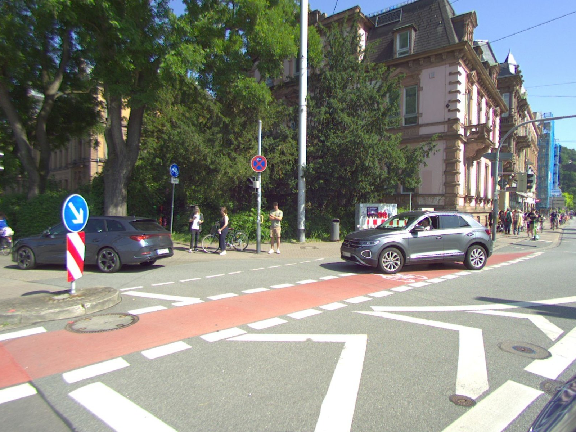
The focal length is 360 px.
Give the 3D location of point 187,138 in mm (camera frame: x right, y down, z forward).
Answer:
(-4205, -3113, 14877)

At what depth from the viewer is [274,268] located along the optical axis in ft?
32.7

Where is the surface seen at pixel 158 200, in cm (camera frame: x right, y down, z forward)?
(-699, -80, 1930)

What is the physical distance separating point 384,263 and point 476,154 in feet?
50.5

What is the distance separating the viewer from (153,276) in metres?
8.75

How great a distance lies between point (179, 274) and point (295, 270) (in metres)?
2.95

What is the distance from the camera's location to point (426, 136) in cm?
2051

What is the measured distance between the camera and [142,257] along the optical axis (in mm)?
8930

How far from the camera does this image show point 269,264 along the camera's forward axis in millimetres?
11042

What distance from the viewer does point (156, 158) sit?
3104cm

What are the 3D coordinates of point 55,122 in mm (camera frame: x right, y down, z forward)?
(-15181, -5885, 23194)

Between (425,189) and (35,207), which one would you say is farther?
(425,189)

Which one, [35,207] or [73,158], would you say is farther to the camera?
[73,158]

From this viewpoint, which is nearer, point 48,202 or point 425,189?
point 48,202

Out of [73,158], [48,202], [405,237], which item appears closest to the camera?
[405,237]

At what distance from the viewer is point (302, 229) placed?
16086 mm

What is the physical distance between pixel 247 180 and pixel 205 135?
3.55 m

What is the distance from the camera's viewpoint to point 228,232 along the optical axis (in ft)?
43.6

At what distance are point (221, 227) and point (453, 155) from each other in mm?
13687

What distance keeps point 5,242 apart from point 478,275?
17.1 metres

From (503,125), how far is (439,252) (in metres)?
31.7

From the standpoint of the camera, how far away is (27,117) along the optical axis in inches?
860

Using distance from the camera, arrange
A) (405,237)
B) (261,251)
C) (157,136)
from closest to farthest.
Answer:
(405,237) < (261,251) < (157,136)
